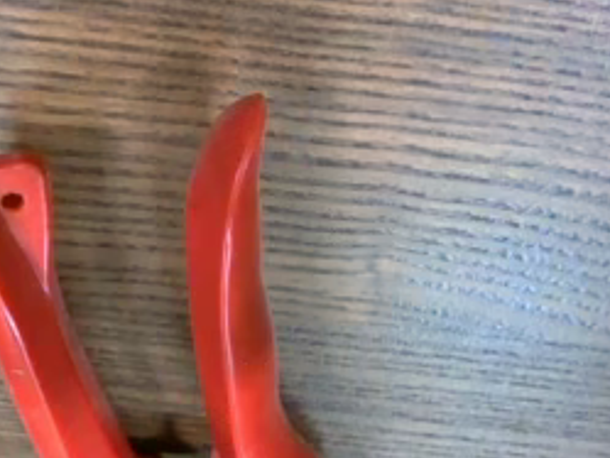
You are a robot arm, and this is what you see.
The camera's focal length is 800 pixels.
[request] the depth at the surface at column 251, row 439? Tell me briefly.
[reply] 135 mm.
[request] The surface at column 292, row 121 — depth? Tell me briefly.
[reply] Roughly 123 mm from the viewpoint.
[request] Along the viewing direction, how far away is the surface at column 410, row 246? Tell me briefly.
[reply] 139 mm, roughly.
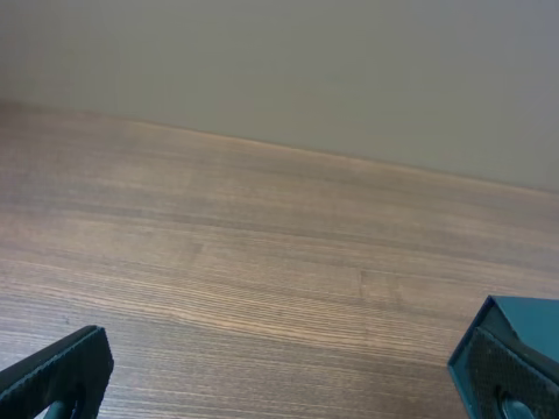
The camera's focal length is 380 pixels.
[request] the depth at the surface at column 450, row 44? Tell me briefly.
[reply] 519 mm.
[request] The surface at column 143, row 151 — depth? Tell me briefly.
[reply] Roughly 537 mm from the viewpoint.
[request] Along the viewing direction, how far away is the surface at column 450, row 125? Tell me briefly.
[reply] 582 mm, roughly.
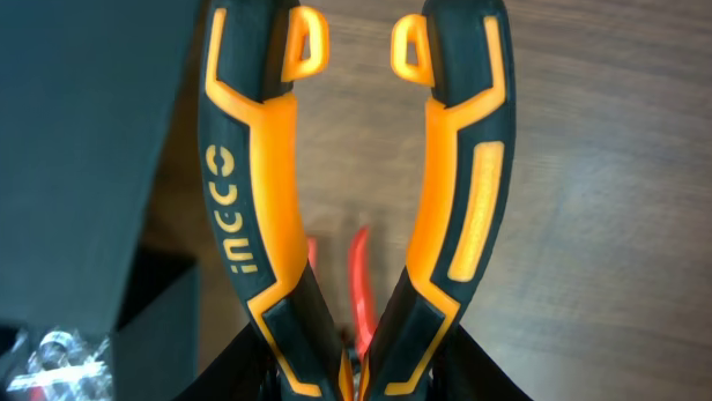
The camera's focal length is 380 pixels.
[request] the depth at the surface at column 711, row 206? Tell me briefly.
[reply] 204 mm.
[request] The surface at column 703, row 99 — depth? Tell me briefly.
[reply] Roughly 189 mm from the viewpoint.
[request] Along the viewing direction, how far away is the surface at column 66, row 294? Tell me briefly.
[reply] 158 mm, roughly.
